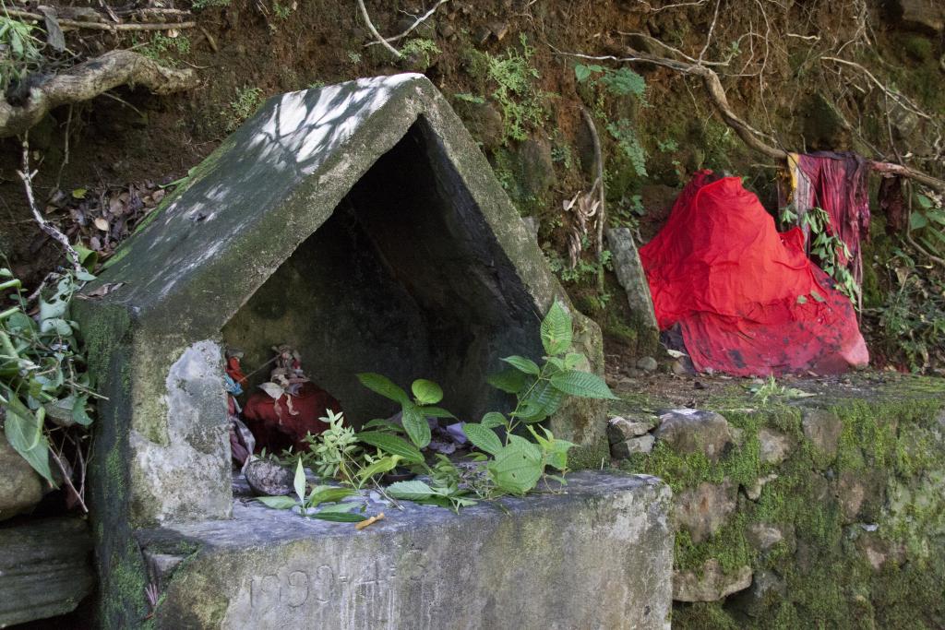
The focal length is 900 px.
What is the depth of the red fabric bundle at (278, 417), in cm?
300.4
